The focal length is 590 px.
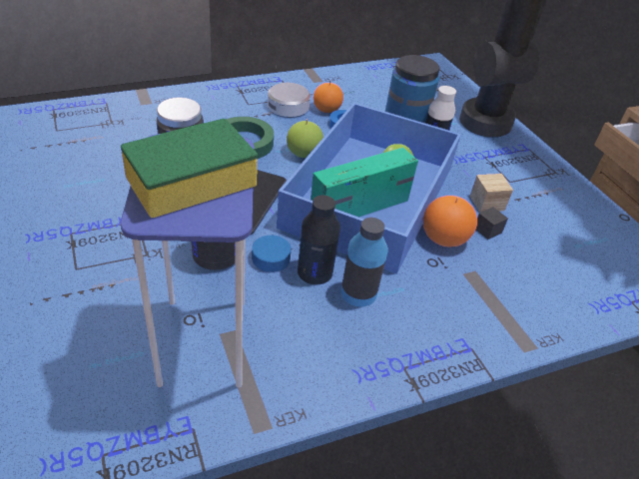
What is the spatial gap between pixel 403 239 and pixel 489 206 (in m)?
0.238

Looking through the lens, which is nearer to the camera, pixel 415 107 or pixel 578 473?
pixel 415 107

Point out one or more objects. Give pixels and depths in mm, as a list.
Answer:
- cylinder (271,253): 844 mm
- bottle (364,263): 760 mm
- block (490,192): 966 mm
- sponge (189,166): 522 mm

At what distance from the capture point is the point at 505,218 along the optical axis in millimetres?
939

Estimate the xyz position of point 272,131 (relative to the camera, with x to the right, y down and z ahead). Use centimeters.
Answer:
(-8.8, -19.9, 107.6)

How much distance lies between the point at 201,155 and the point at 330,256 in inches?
12.51

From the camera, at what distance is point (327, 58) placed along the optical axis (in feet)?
9.266

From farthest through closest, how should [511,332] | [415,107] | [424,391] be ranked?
[415,107]
[511,332]
[424,391]

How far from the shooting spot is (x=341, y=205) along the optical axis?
0.909 metres

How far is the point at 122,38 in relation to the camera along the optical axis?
2.353 m

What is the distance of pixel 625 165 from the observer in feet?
5.297

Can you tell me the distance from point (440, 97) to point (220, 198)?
2.038ft

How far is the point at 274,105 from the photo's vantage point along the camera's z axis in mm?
1148

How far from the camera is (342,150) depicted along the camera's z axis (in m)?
1.088

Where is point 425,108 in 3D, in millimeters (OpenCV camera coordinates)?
(193, -239, 1083)

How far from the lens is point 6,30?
7.085 ft

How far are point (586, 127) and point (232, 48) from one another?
64.35 inches

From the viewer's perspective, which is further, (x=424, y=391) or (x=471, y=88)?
(x=471, y=88)
